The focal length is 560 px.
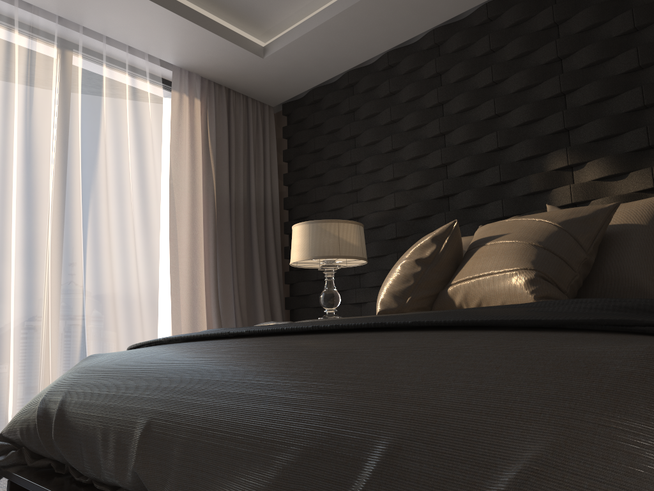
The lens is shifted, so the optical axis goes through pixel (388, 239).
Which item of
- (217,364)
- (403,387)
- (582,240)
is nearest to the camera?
(403,387)

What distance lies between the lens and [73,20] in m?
3.35

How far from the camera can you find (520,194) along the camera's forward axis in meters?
3.08

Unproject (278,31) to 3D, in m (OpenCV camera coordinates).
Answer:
(-0.77, -1.45, 3.89)

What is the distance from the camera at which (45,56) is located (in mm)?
3209

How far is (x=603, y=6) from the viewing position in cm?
284

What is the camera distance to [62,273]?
3.19m

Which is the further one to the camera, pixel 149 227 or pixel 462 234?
pixel 149 227

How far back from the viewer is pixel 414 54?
12.1 ft

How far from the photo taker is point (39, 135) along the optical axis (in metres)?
3.11

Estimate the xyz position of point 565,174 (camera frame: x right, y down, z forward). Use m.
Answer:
(0.92, -0.34, 2.94)

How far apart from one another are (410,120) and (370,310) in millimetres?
1280

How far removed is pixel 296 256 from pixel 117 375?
6.17 feet

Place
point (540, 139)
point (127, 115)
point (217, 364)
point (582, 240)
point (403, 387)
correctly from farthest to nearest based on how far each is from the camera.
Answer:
point (127, 115)
point (540, 139)
point (582, 240)
point (217, 364)
point (403, 387)

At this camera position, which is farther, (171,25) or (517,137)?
(171,25)

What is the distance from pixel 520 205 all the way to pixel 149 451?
7.85 ft

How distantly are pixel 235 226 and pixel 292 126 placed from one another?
96 cm

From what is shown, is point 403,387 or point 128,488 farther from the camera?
point 128,488

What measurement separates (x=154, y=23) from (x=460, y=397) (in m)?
3.46

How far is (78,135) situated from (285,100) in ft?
5.66

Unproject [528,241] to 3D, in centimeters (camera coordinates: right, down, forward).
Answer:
(48, 1, 192)

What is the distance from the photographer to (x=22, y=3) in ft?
10.4

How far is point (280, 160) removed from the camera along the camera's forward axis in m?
4.75
